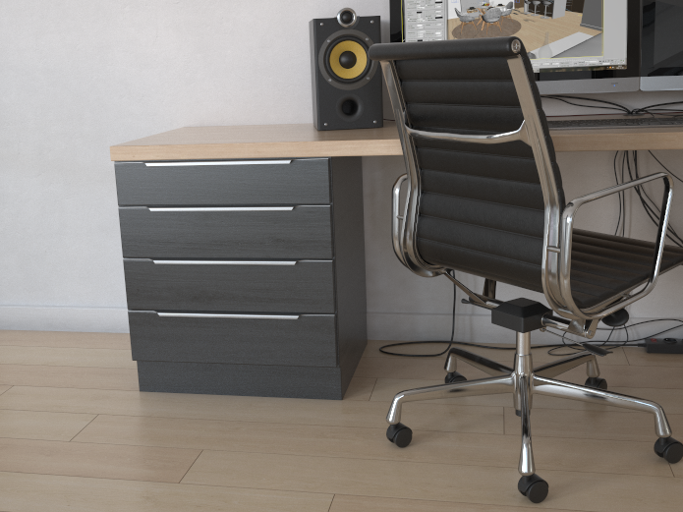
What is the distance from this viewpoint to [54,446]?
226 centimetres

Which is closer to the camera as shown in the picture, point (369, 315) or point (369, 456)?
point (369, 456)

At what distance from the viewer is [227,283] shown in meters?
2.44

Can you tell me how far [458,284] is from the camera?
7.59ft

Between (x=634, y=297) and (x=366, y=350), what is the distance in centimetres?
114

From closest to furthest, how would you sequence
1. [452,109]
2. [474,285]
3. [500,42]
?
[500,42]
[452,109]
[474,285]

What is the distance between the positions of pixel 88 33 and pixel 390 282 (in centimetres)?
135

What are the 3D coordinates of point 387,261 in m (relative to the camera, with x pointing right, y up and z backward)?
(0.16, -0.02, -2.97)

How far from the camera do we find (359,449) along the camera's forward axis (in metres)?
2.20

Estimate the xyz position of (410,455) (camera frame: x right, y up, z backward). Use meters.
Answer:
(0.17, -0.49, -2.17)

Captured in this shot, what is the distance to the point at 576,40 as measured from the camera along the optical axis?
2.56 m

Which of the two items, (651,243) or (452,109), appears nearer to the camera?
(452,109)

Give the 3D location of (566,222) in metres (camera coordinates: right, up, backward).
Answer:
(0.46, 0.07, -1.79)

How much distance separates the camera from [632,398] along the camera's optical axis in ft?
6.87

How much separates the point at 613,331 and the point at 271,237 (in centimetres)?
121

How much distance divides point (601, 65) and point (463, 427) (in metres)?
1.13

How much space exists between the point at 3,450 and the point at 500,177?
144 cm

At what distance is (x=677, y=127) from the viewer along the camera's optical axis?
7.43ft

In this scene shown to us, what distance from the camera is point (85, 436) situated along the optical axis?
2319 millimetres

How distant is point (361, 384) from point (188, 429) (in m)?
0.56

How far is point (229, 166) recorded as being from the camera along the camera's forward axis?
2364mm

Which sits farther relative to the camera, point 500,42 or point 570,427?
point 570,427

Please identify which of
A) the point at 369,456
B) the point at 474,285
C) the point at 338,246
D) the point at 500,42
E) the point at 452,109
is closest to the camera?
the point at 500,42
